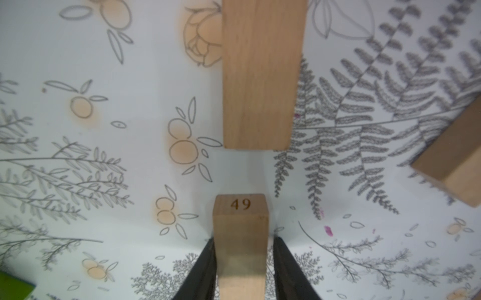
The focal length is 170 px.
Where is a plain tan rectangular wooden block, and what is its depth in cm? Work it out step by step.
Location: (241, 211)
Endpoints: (215, 247), (266, 247)
Size in the image = 266 − 215 = 51 px
True size ≈ 2.4 cm
Depth = focal length × true size / size in the image = 170 × 2.4 / 51 = 8.0 cm
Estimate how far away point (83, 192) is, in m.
0.083
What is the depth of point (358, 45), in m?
0.065
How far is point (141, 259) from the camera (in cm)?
9.9
